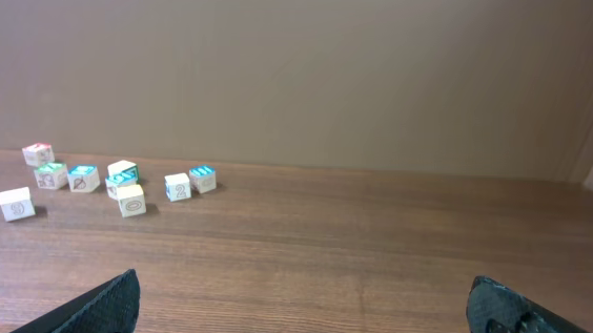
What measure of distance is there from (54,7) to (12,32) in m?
0.086

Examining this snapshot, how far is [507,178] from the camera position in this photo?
647mm

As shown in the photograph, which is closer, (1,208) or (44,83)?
(1,208)

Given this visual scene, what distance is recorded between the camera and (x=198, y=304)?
1.092ft

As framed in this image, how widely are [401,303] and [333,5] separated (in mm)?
436

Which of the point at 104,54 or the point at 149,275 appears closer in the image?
the point at 149,275

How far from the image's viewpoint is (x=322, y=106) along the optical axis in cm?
59.9

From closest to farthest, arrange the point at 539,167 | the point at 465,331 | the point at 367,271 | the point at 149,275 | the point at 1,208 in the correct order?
the point at 465,331
the point at 149,275
the point at 367,271
the point at 1,208
the point at 539,167

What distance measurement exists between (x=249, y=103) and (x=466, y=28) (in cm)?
37.7

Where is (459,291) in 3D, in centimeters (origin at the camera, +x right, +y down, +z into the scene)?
(17.8, 13.6, 36.4)

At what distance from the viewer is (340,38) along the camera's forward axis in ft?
1.806

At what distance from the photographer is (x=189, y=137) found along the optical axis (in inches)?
24.65

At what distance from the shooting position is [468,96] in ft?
1.924

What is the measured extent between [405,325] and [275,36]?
0.450 metres

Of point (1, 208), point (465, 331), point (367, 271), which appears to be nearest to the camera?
point (465, 331)

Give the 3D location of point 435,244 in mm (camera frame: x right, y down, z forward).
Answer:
(183, 102, 441)

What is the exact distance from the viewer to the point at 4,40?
0.559 metres

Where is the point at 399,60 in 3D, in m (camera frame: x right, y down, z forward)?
(0.171, -0.177, 0.563)

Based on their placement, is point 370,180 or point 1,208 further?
point 370,180

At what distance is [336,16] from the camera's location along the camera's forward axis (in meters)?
0.536

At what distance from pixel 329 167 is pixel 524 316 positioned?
1.889 ft

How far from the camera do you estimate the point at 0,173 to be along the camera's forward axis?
551 mm

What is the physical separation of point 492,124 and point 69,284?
2.197 feet
